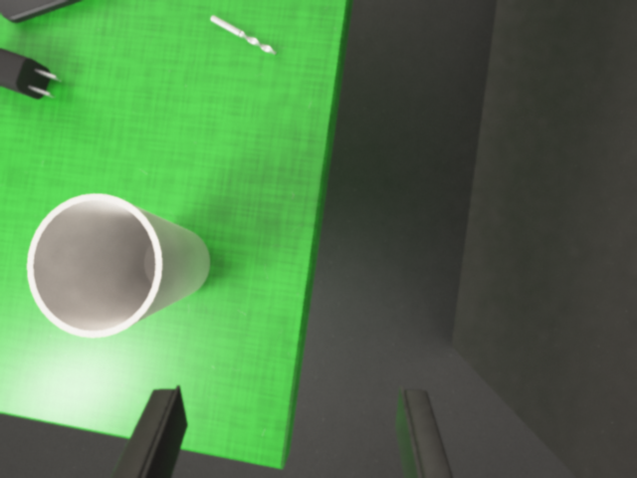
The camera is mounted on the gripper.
| d(the cup at (110,265), the charger at (24,75)) | 0.15 m |
| the charger at (24,75) depth from viewpoint | 0.31 m |
| 3D dist pixel (376,57) to pixel (186,381) | 0.86 m |
| depth offset pixel (238,437) relative to pixel (161,268) | 0.09 m |
| range offset pixel (376,57) behind pixel (158,337) | 0.66 m |
| range to the cup at (110,265) | 0.28 m |
